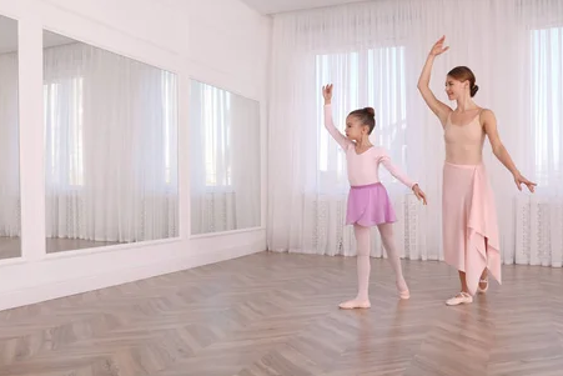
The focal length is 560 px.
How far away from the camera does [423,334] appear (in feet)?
9.95

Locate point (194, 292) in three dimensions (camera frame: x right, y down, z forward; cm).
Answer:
(-67, 80, 424)

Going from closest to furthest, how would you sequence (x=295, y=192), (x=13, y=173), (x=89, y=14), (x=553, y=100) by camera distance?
(x=13, y=173) → (x=89, y=14) → (x=553, y=100) → (x=295, y=192)

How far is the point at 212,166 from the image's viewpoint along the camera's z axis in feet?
20.2

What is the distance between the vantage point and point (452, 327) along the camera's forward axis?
10.5ft

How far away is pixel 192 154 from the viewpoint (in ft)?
19.0

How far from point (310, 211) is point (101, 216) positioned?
10.5ft

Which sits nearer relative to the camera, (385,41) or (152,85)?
(152,85)

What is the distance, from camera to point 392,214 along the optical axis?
3793 mm

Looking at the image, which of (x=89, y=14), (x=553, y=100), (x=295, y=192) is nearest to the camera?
(x=89, y=14)

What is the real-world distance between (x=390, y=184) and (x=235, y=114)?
2.03m

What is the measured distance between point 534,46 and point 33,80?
5098mm

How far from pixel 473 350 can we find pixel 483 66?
442cm

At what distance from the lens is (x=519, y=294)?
430 centimetres

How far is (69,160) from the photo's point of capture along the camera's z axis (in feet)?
13.8

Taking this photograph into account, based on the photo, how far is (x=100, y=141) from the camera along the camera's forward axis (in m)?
4.51

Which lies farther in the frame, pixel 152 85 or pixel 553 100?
pixel 553 100

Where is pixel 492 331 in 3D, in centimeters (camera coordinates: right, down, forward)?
(116, 79, 312)

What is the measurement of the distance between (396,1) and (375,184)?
378cm

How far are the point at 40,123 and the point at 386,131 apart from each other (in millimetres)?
4041

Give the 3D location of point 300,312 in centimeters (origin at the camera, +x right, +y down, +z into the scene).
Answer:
(12, 79, 354)

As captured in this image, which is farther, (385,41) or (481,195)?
(385,41)

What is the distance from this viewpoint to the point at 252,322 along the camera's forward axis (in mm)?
3263
